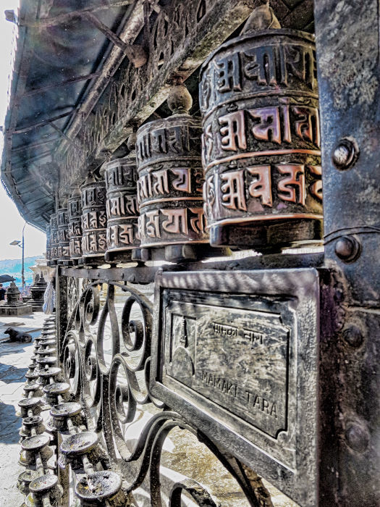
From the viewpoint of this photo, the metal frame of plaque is 46.4 centimetres away.
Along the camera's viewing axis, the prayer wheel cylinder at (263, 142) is 45.3 centimetres out.
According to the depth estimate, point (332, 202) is 40.2 centimetres from the camera.
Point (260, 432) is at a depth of 43.8 centimetres.
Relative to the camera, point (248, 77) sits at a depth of 45.7 centimetres.
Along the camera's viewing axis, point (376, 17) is 36.6 centimetres out.
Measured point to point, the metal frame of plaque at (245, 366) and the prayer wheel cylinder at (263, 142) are 24.1 centimetres apart.
